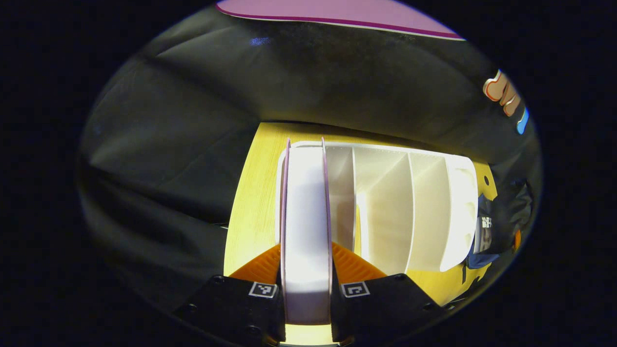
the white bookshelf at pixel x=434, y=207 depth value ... 19.7 centimeters
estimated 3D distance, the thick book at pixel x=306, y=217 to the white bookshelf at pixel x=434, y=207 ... 23.7 centimeters
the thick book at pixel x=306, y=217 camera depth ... 10.7 centimeters
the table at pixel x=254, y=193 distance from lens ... 31.2 centimeters
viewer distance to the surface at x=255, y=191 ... 31.4 centimeters
